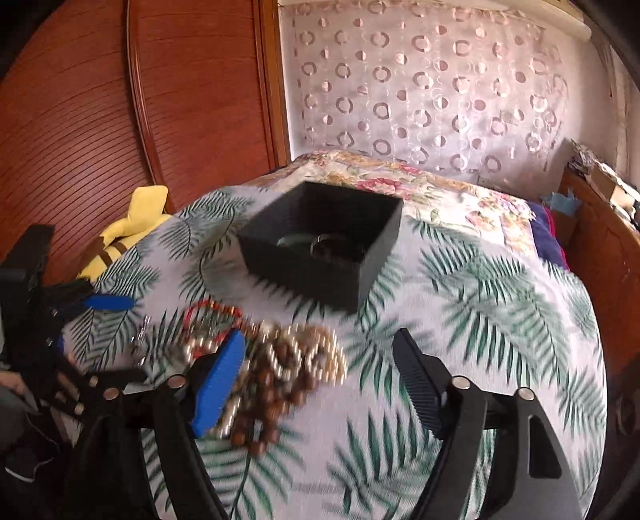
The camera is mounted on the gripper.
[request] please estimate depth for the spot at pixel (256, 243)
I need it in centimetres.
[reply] Roughly 22.0 cm from the viewpoint.
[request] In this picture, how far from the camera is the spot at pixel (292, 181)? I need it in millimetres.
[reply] The depth is 1069 mm.
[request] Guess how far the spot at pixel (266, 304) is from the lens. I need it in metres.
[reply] Close to 0.230 m.
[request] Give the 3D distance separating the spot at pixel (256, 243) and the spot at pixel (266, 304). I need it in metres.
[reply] Estimated: 0.059 m.
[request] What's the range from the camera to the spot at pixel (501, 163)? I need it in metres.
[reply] It's 1.399 m away.
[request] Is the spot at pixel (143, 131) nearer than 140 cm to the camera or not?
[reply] yes
